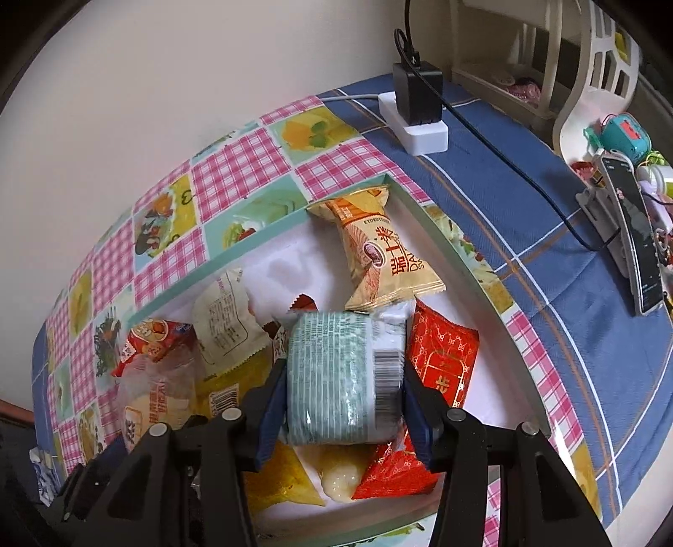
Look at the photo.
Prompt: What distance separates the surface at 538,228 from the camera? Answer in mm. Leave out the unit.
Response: 183

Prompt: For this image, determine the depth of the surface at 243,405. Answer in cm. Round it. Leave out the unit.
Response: 8

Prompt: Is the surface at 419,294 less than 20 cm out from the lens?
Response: Yes

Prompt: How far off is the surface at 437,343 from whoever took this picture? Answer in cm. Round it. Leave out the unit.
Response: 13

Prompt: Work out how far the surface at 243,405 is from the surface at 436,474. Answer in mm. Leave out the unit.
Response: 124

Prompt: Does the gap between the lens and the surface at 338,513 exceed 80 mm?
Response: Yes

